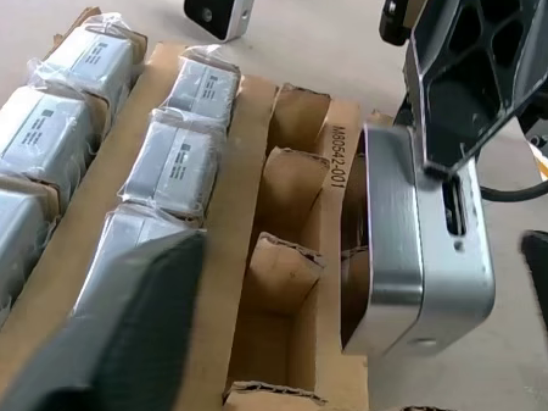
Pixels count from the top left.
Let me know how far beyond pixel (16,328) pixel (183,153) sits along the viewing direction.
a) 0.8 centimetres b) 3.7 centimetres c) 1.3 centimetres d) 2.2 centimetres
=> b
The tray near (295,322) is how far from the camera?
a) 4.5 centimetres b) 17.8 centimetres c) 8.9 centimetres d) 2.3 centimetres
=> b
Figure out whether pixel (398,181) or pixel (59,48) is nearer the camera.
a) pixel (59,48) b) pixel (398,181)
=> b
